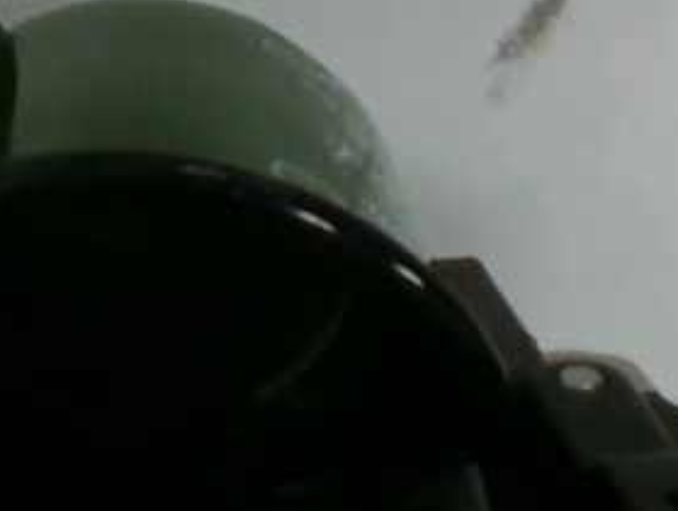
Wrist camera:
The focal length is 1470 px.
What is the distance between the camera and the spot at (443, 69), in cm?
It's roughly 29.2 centimetres from the lens.

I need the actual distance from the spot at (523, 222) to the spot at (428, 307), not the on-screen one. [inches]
The distance is about 5.9 inches.

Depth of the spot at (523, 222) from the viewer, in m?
That's 0.298 metres.

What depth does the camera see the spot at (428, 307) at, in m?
It's about 0.151 metres away.

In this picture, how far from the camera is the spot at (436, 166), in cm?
That's 29.6 centimetres.

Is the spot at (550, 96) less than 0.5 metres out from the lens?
yes

